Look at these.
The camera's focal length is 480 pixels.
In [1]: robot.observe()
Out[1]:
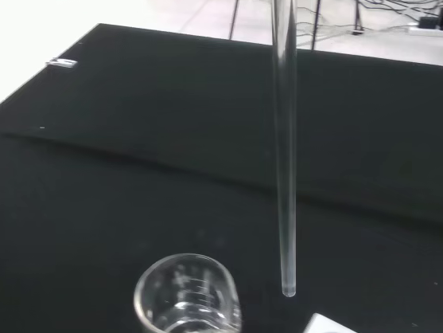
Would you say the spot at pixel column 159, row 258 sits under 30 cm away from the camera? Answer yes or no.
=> No
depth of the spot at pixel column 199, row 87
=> 72.6 cm
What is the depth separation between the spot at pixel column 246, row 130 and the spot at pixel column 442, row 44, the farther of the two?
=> 187.8 cm
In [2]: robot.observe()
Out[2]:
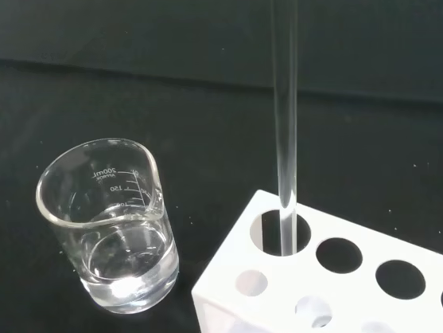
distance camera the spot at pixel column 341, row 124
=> 43.4 cm
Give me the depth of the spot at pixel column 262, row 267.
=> 23.4 cm
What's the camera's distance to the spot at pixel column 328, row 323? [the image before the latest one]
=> 32.5 cm
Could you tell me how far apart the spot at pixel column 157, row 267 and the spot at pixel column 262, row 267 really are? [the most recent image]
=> 9.5 cm
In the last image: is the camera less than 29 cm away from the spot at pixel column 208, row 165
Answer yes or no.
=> No
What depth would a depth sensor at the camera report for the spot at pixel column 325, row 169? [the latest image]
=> 39.9 cm
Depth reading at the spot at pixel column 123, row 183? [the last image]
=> 32.0 cm
